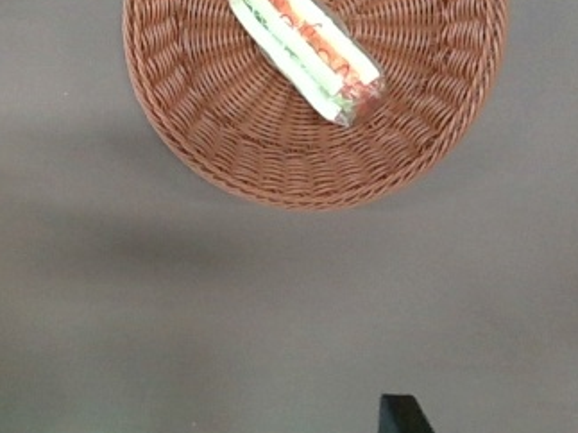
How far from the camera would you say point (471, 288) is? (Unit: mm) The camera is 665 mm from point (471, 288).
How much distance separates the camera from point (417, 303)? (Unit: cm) It's about 67.0 cm away.
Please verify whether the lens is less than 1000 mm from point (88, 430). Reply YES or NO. YES
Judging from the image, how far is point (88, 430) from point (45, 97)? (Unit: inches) It's about 13.7 in.
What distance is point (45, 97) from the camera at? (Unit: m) 0.598 m, roughly.
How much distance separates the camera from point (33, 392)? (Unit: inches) About 27.6 in from the camera.
